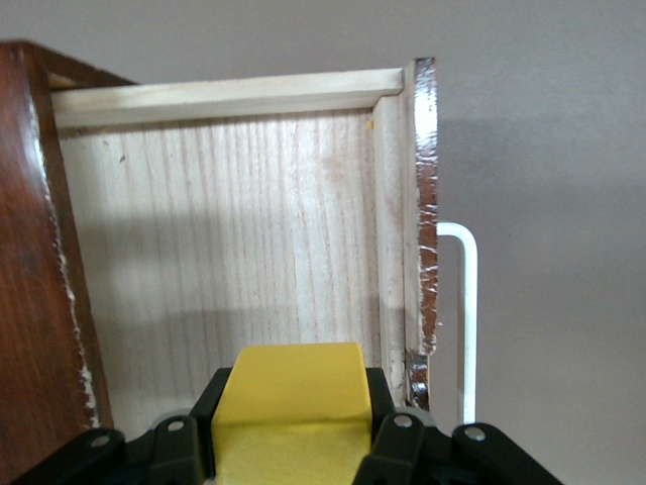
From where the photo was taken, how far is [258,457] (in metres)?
0.12

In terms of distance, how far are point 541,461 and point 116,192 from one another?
459mm

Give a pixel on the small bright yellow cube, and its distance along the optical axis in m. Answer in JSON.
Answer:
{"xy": [288, 388], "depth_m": 0.131}

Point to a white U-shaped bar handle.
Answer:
(466, 314)

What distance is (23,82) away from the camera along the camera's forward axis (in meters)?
0.16

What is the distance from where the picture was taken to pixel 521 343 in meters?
0.38

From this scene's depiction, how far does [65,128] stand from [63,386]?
0.521ft

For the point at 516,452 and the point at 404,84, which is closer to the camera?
the point at 516,452

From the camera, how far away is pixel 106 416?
7.56 inches

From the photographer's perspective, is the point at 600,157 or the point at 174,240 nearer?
the point at 174,240

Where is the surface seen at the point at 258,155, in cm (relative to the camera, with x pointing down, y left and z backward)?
(-5.5, 4.2, -24.3)

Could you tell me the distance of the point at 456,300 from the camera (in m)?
0.37

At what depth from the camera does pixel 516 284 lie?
1.195 feet

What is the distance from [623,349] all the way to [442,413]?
0.18m

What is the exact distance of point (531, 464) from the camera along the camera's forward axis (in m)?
0.09

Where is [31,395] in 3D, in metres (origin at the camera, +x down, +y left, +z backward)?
(0.071, 0.139, -0.183)

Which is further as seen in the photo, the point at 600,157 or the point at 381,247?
the point at 600,157

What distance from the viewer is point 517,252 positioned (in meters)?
0.36

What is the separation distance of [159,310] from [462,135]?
0.28 meters
